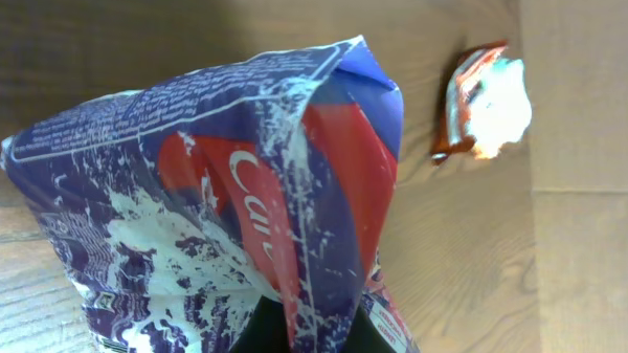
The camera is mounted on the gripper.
Measured from the camera, the point at x=357, y=28 is 29.1 cm away.
The actual distance between the point at x=248, y=230 and the point at x=551, y=74 is close to 70.1 cm.
The point at x=248, y=230 sits 7.2 cm from the camera.
The point at x=463, y=163 is at a depth of 43.0 cm.
The point at x=551, y=74 is at a depth of 59.6 cm.
From where the picture was taken, the point at x=443, y=313 is about 38.3 cm away.
The point at x=136, y=236 has a depth from the camera of 10.2 cm.
